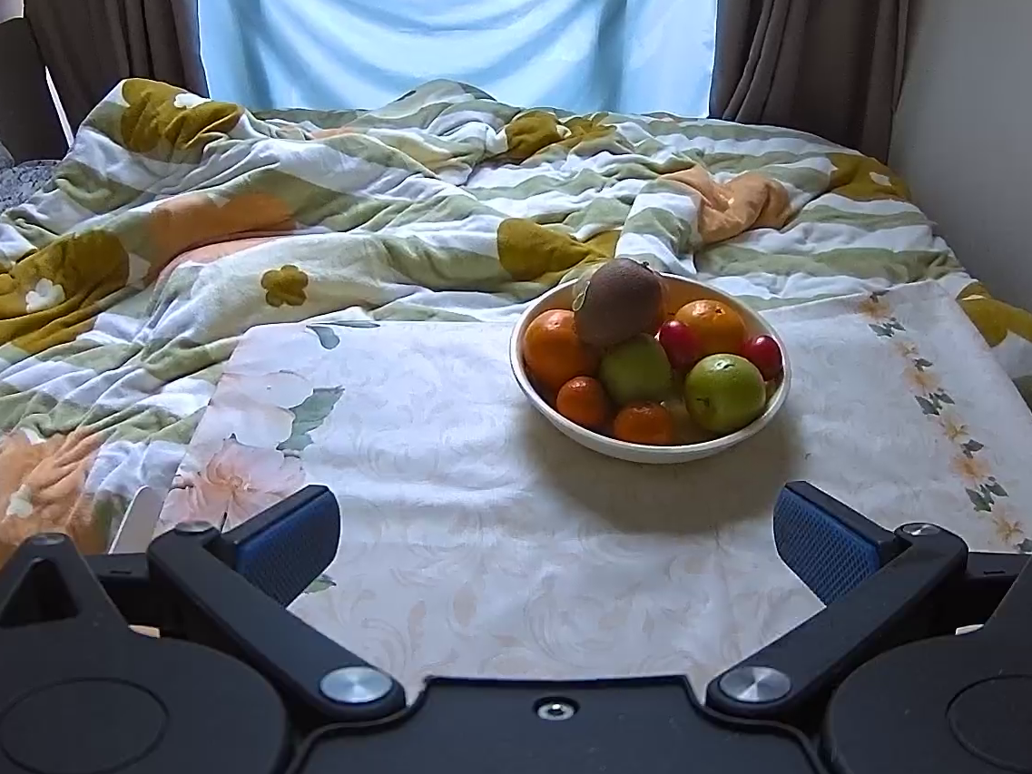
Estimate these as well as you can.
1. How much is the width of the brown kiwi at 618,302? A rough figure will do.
6 cm.
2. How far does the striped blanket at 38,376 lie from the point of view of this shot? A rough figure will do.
71 cm.
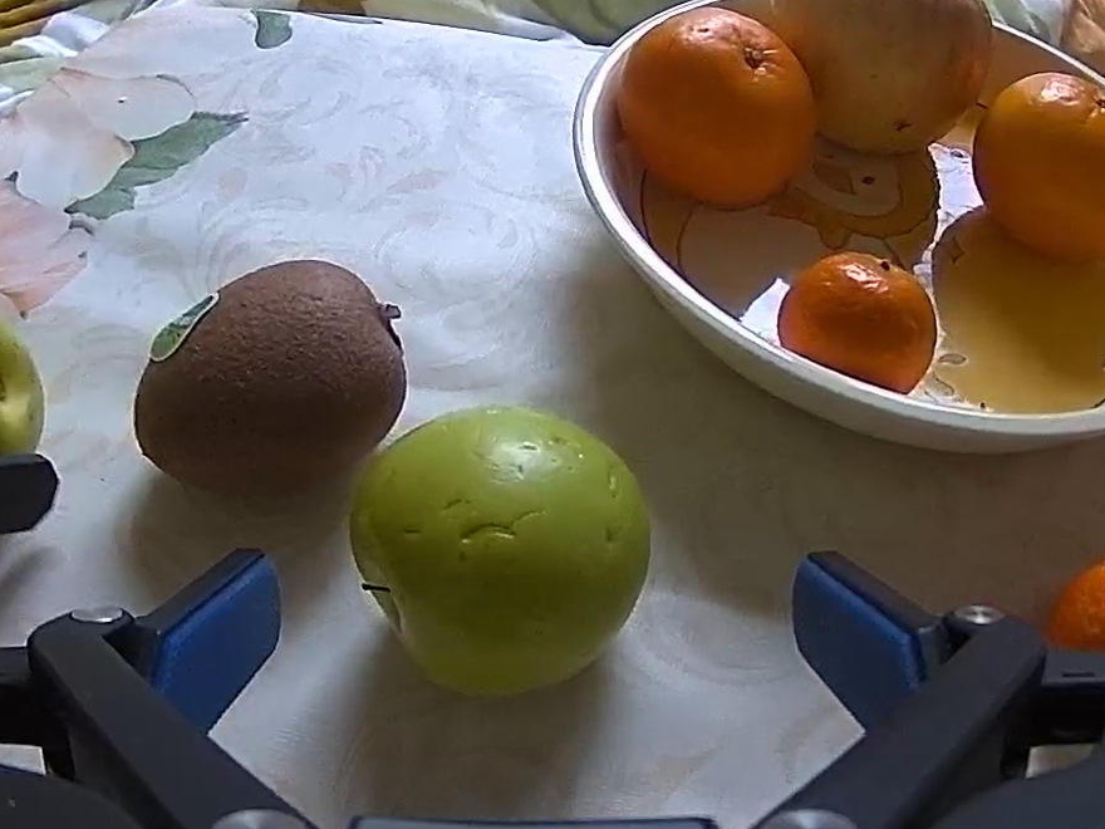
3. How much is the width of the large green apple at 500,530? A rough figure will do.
5 cm.
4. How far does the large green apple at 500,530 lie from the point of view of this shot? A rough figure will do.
15 cm.
